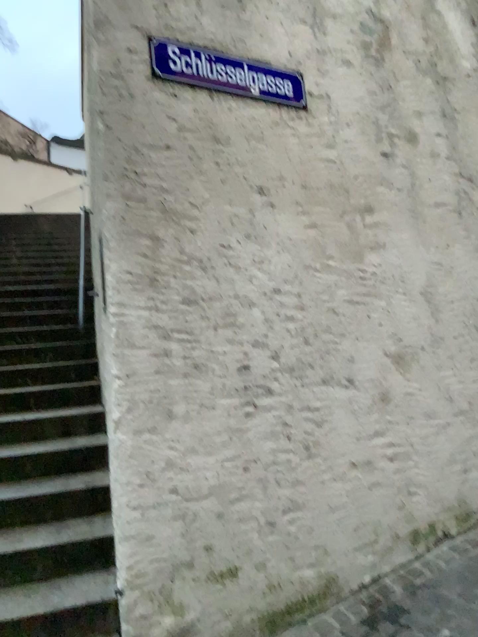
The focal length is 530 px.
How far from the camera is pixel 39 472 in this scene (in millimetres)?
3098

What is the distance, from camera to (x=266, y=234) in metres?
2.64

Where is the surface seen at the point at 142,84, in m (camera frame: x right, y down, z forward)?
(-0.44, -1.03, 2.40)

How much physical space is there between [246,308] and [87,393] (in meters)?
1.87

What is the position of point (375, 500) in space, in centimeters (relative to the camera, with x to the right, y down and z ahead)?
(70, 95, 267)

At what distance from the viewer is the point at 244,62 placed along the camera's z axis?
2768mm

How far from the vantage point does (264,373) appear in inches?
97.5

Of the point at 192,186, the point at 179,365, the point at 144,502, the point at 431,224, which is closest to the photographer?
the point at 144,502

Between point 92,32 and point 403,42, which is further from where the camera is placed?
point 403,42

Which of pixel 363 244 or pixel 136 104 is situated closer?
pixel 136 104

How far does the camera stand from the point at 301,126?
2891 mm

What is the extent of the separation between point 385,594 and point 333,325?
4.28ft

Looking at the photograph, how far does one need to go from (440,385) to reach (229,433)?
143 cm

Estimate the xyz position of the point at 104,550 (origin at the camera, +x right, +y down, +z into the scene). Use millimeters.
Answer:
(-672, 1201, 2668)

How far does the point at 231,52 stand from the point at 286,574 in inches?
100

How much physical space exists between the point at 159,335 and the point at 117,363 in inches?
8.6

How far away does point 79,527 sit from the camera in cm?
277

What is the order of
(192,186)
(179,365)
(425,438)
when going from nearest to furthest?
(179,365), (192,186), (425,438)

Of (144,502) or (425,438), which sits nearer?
(144,502)

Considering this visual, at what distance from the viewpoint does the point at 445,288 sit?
3230 mm

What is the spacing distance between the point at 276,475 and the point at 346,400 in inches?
21.9

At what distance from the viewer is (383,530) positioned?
266 cm

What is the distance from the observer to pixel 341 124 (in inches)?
120
